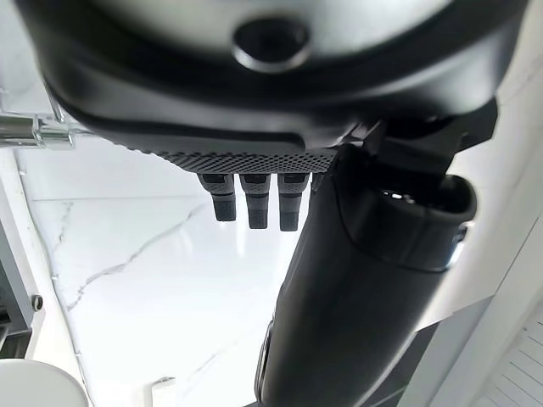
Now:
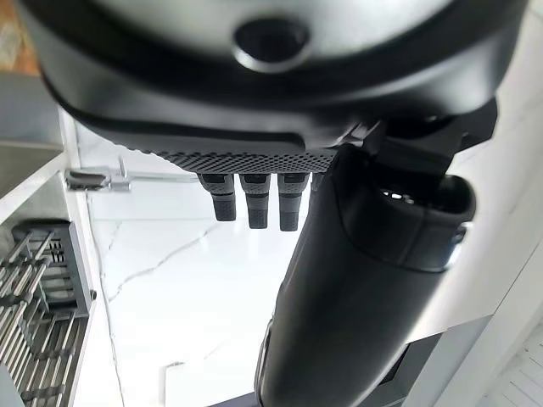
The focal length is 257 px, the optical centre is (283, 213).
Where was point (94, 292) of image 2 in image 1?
[39, 299]
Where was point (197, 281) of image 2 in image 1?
[182, 277]
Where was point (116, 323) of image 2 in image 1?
[80, 337]
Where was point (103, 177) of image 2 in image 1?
[31, 123]
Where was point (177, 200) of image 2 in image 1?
[150, 173]
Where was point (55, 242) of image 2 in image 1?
out of view
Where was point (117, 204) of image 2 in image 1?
[65, 178]
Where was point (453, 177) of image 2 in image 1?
on the gripper
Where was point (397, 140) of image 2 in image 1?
on the gripper
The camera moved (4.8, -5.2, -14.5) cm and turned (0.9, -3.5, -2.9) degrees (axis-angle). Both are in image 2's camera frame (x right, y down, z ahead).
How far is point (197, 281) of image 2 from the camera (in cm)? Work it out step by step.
Match in image 1: (182, 277)
Lens distortion: small
Without the rotation = (182, 277) rotated by (-0.9, 3.5, 2.9) degrees = (196, 275)
Parallax in y = 275 − 281 = -6 px, too small to triangulate
Estimated depth ≈ 82.1 cm
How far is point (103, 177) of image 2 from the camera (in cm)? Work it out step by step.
Match in image 1: (31, 123)
Lens distortion: small
Without the rotation = (31, 123) rotated by (-0.9, 3.5, 2.9) degrees = (66, 121)
Parallax in y = 121 − 177 = -56 px
Pixels from centre = 121 − 213 = -92 px
Depth = (focal length × move down − pixels from centre × move ahead) / parallax = (257 × (-5.2) − (-92) × (-14.5)) / (-56) = (-1336.4 − 1334) / (-56) = -2670.4 / (-56) = 47.7 cm
